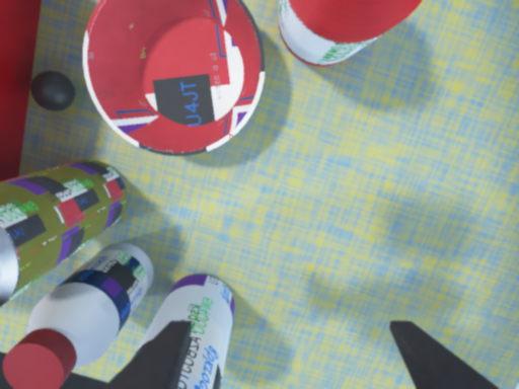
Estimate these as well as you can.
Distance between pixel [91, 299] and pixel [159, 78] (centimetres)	15.0
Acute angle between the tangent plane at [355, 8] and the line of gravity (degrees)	27
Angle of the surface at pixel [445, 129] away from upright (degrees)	90
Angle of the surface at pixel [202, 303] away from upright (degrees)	0
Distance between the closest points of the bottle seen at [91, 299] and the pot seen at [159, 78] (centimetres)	8.5
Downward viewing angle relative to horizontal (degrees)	77
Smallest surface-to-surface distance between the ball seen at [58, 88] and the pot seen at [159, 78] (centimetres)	3.4
